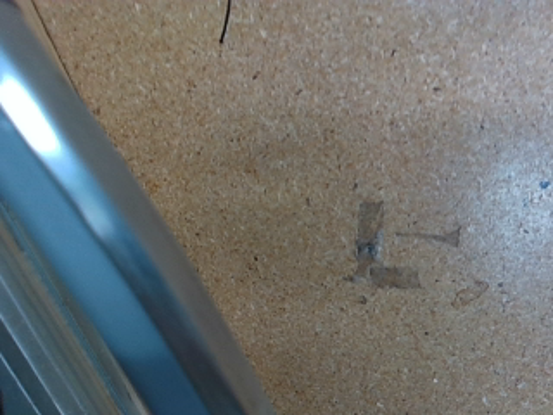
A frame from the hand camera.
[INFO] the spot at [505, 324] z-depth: 0.246 metres
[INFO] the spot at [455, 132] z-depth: 0.225 metres
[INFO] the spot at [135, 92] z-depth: 0.263 metres
